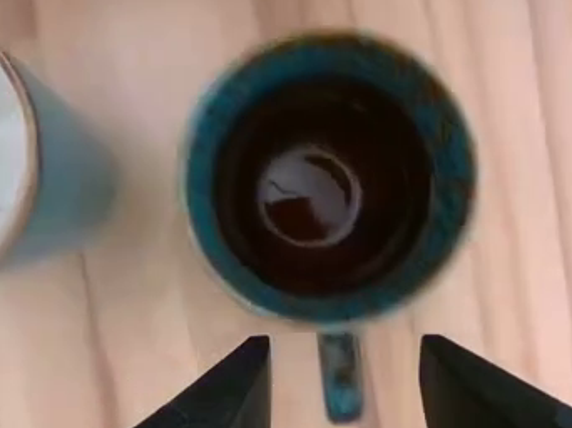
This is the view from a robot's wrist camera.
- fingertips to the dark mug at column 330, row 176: 7.4 inches
